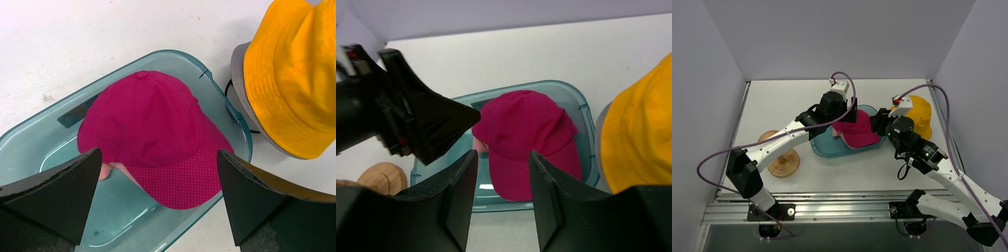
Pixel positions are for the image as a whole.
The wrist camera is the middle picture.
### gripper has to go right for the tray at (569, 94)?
Yes

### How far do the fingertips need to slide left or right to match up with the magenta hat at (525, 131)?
Right by 42 mm

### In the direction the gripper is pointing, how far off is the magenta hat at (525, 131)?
142 mm

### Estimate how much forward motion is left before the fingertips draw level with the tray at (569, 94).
225 mm

